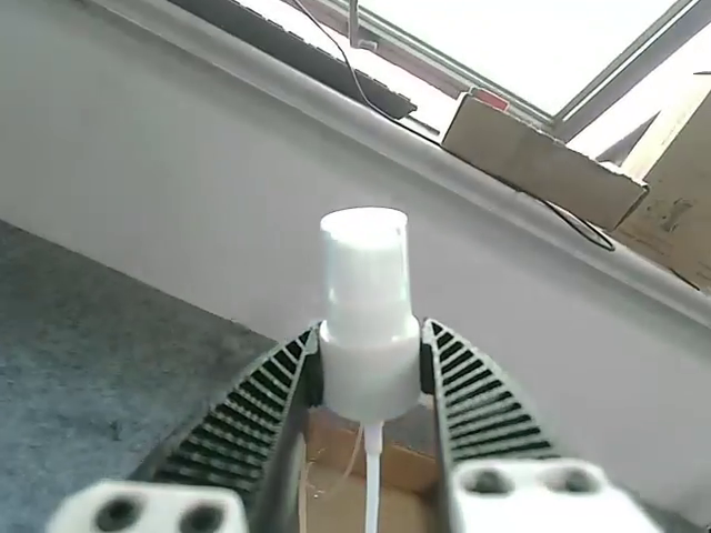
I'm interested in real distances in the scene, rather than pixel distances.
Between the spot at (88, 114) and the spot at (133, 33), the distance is nine centimetres.
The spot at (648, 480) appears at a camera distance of sixty-four centimetres.
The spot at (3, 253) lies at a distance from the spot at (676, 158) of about sixty-five centimetres.
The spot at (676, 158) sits forty-nine centimetres from the camera.
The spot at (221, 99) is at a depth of forty-seven centimetres.
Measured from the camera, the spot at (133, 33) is forty-five centimetres away.
